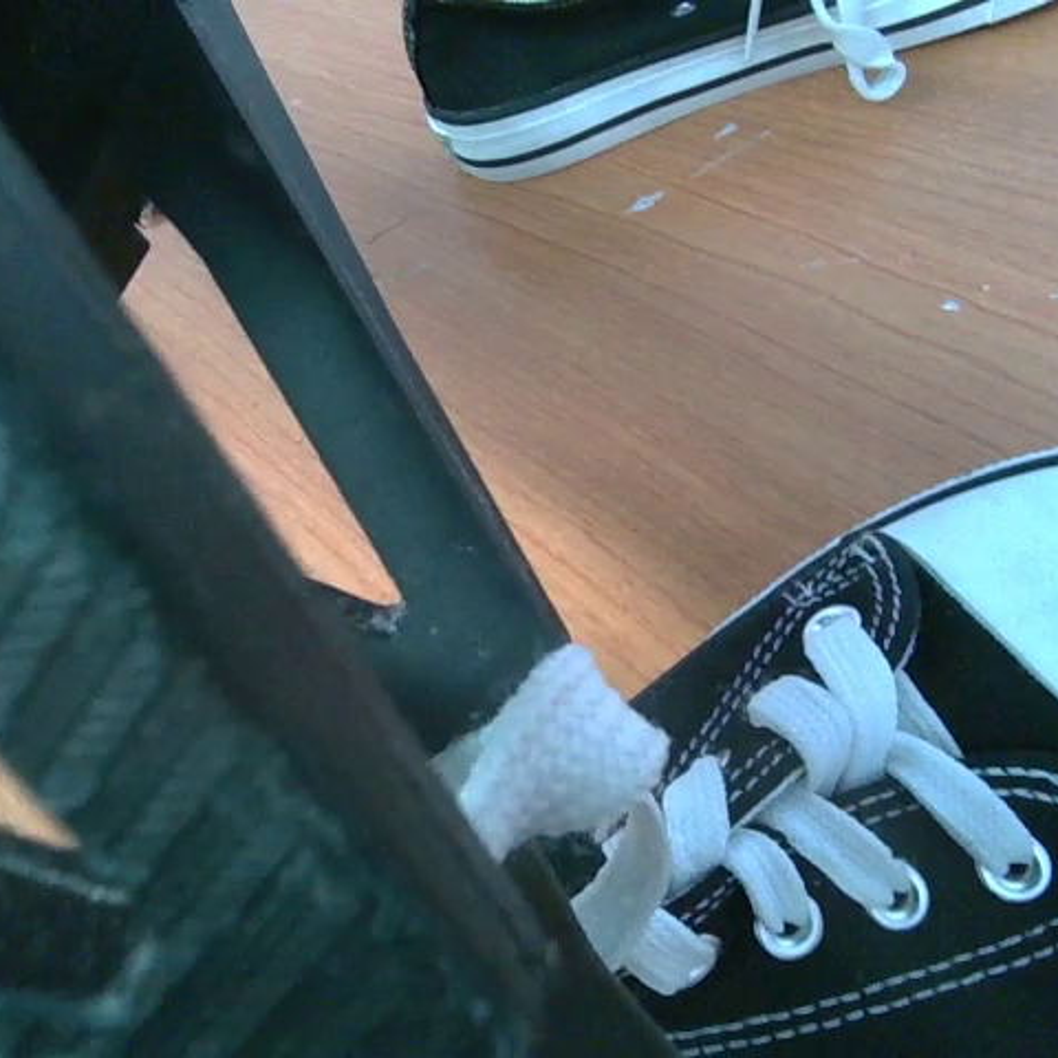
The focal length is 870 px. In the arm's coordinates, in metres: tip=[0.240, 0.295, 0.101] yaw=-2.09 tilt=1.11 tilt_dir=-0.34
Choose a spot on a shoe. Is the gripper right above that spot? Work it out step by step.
Shoe: at (538, 87)
Spot straight below the gripper: (617, 968)
Error right in the picture ≈ 0.008 m, after correcting for the viewing angle (in raw pixels, the point is left of the landing spot)
Error up in the picture ≈ 0.256 m
Picture right, in the arm's axes = (cos(yaw), sin(yaw)) = (cos(-2.09), sin(-2.09)) = (-0.496, -0.868)
Picture up, in the arm's axes = (-sin(yaw), cos(yaw)) = (0.868, -0.496)
Move = error right × picture right + error up × picture up = 0.008 × (-0.496, -0.868) + 0.256 × (0.868, -0.496) = (0.218, -0.134) m
New position = tip + move = (0.240, 0.295) + (0.218, -0.134) = (0.458, 0.161) m
Distance to move = √(0.218² + (-0.134)²) = 0.256 m
Lined up (within 0.02 m)? 0.256 ≥ 0.02, so no
